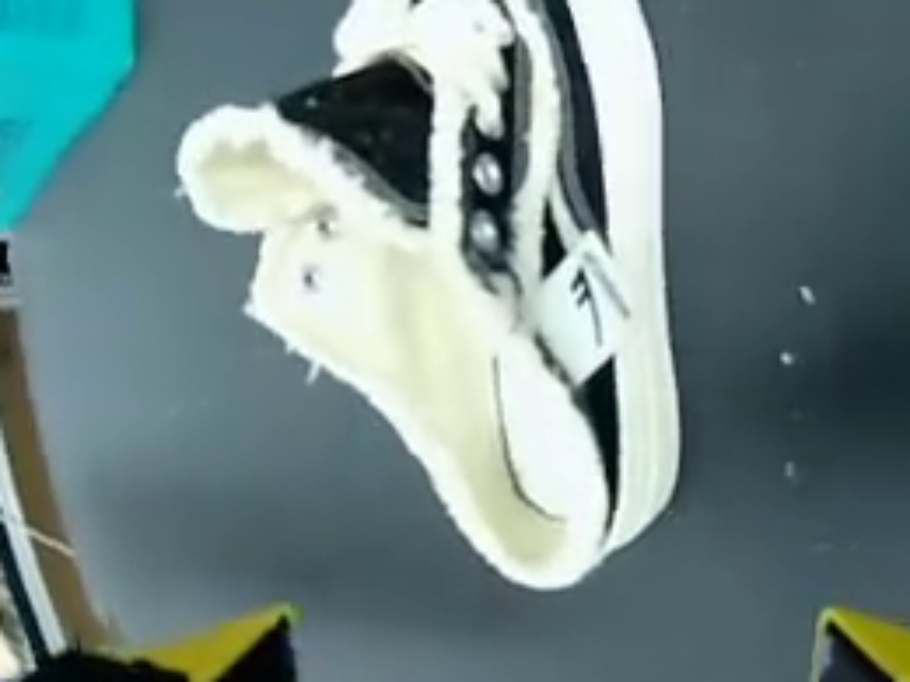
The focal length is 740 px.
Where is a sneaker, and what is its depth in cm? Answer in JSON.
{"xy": [449, 201], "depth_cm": 18.1}
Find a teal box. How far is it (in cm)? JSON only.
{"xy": [22, 22], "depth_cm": 37.1}
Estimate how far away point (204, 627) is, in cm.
49.8
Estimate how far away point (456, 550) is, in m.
0.335
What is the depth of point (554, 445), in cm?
23.2
